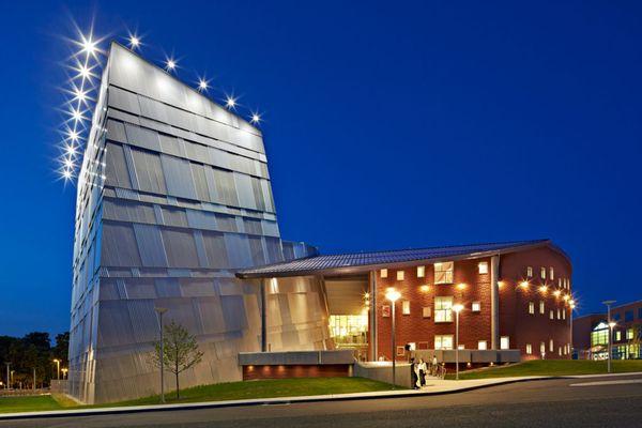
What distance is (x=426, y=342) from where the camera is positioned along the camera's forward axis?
5681 centimetres

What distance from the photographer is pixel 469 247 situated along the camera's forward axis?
59.2 meters

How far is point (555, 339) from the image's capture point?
6212cm

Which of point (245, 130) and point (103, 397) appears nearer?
point (103, 397)

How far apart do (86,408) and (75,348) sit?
26824mm

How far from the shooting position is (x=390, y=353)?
5738cm

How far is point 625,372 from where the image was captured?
3988 centimetres

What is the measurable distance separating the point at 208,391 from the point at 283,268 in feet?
49.7

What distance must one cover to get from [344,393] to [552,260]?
35414mm

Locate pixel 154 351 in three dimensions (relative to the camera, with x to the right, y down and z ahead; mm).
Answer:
(-10707, 8848, 43938)

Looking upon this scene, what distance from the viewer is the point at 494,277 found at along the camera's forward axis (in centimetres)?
5428

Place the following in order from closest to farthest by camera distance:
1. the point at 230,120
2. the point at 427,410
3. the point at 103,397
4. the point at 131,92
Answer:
the point at 427,410 → the point at 103,397 → the point at 131,92 → the point at 230,120

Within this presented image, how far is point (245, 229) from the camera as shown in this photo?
186 feet

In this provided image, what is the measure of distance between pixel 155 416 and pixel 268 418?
567cm

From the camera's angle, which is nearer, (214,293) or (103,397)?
(103,397)

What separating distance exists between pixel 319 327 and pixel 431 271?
40.4ft

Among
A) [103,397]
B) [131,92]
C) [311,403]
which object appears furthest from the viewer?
[131,92]

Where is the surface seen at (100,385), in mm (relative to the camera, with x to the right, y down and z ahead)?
(-13056, 10147, 40344)

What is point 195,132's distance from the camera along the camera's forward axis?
53.5 metres

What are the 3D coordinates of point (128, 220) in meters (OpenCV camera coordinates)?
(-12.95, 0.47, 46.03)

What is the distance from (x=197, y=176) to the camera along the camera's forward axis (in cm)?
5259

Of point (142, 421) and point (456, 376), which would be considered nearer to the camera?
point (142, 421)

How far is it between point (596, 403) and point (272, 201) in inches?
1656
